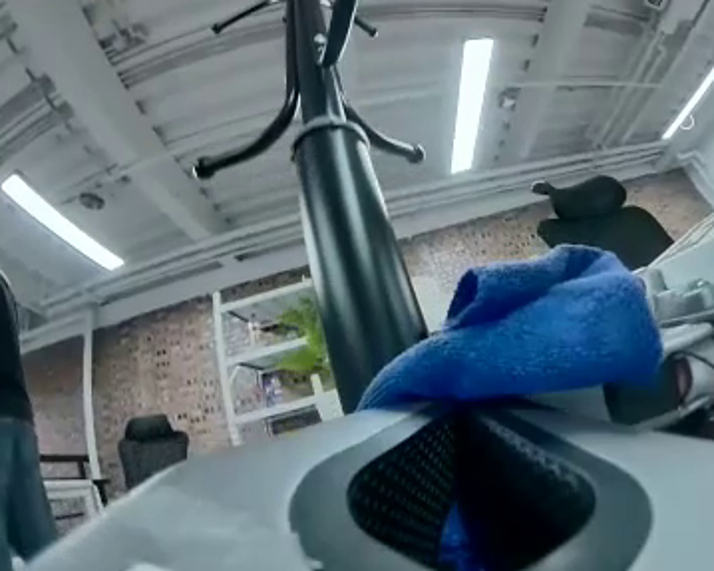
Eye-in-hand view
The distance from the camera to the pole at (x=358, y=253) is 0.15 m.
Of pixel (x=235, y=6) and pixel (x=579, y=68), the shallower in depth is pixel (x=235, y=6).
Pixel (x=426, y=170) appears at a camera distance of 3.03 m.
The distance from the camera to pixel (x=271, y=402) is 2.27 m.
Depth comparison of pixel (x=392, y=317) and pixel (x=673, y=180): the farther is pixel (x=673, y=180).
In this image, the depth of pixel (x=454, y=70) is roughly 1.97 m.
